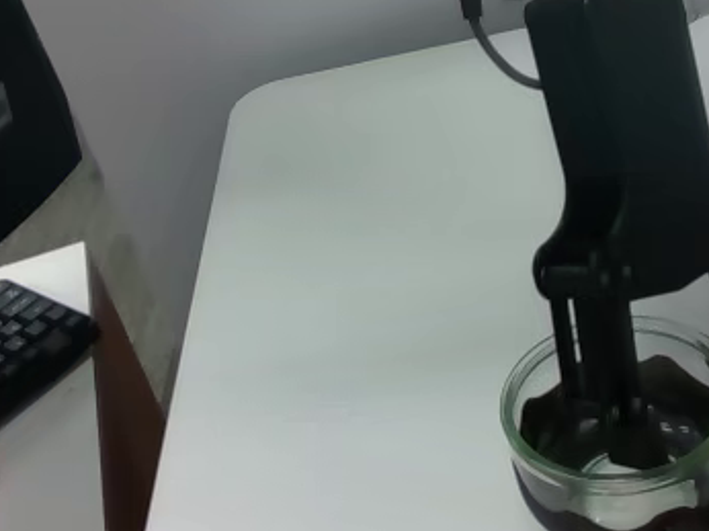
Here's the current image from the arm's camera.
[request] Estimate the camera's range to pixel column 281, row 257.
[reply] Close to 58.2 centimeters.
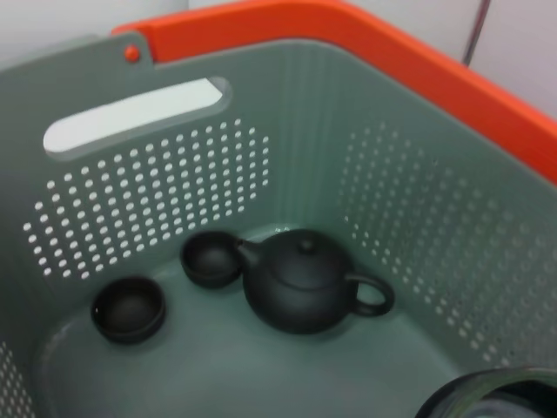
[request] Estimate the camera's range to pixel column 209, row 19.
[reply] Close to 30.3 centimeters.
